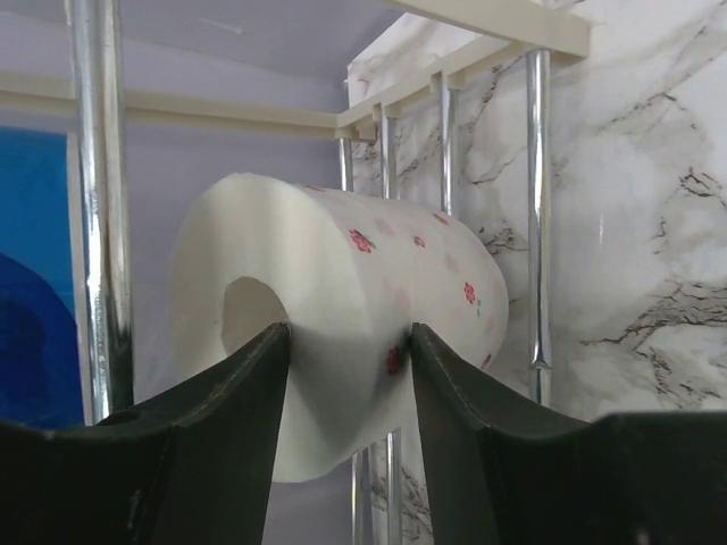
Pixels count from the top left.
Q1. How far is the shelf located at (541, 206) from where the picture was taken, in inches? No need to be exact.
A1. 8 inches

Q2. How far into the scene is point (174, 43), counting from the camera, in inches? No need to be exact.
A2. 13 inches

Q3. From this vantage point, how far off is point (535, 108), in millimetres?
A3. 196 millimetres

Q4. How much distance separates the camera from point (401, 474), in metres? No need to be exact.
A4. 0.33 metres

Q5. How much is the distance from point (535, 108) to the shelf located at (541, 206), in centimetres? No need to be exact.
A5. 4 centimetres

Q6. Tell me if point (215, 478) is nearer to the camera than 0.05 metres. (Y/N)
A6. N

